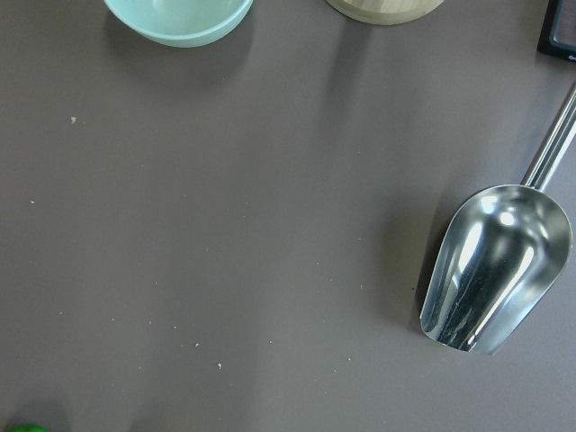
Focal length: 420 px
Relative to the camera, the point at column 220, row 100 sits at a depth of 37.6 centimeters.
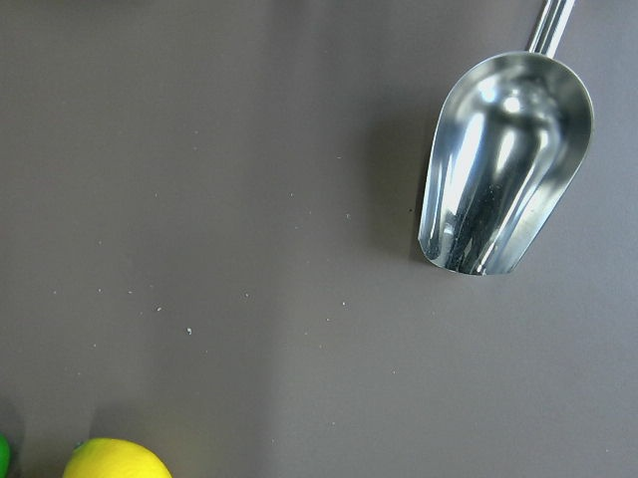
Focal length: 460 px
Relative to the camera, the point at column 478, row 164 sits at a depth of 31.4 centimeters.
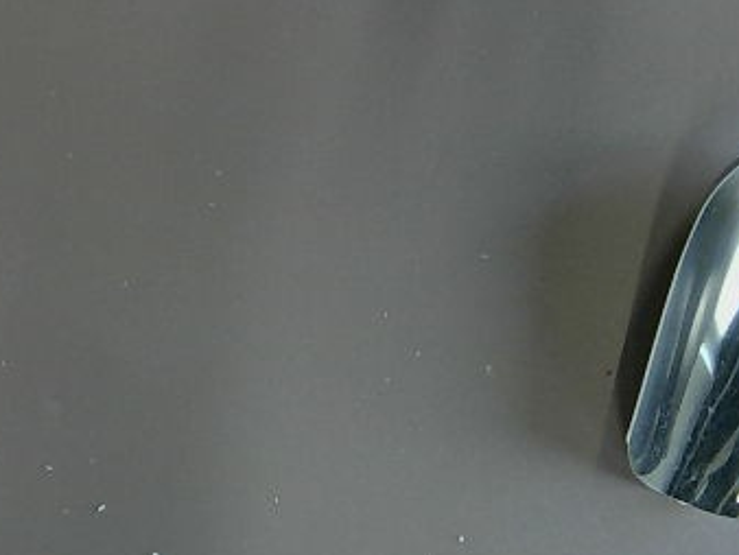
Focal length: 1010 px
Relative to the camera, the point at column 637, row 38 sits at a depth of 38.5 centimeters.
